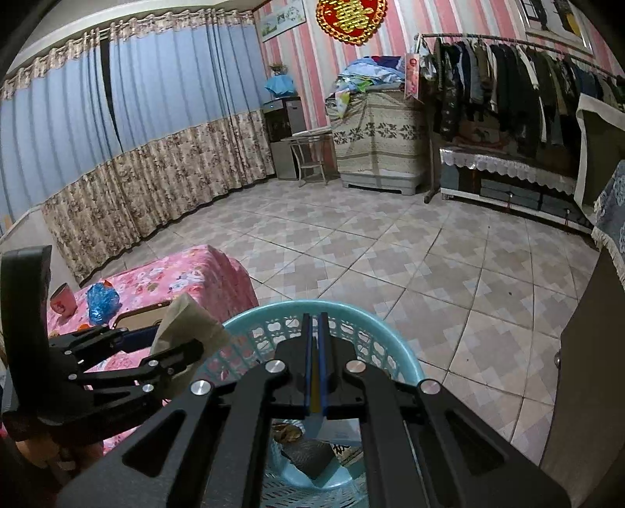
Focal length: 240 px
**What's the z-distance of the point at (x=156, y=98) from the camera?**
168.0 cm or so.

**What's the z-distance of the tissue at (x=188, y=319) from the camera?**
15.6 cm or so.

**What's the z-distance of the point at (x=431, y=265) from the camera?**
104.8 cm or so.

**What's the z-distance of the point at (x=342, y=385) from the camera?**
7.4 cm or so.

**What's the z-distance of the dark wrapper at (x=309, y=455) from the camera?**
25.5 cm or so.

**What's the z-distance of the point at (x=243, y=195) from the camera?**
261.1 cm or so.

